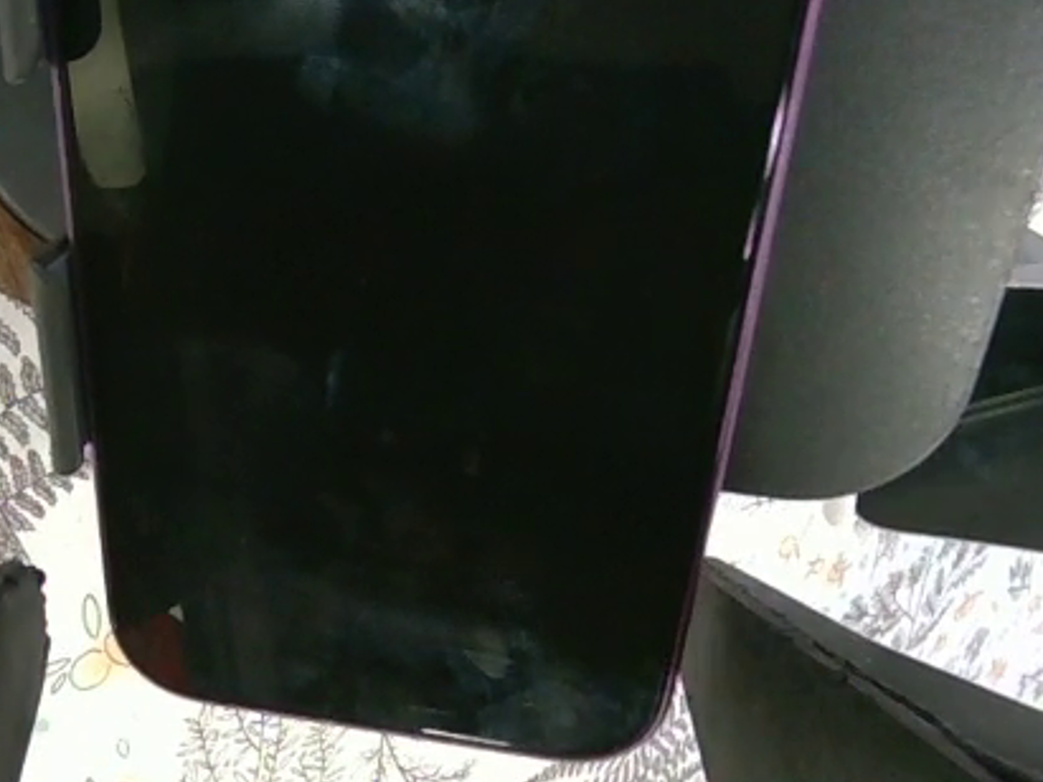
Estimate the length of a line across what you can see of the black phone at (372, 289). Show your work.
Physical size ≈ 6.9 cm
Edge pixels: (74, 289), (752, 289)
Size in the image = 752 - 74 = 678 px
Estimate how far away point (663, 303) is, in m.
0.11
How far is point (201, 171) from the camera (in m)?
0.11
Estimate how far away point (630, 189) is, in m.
0.10
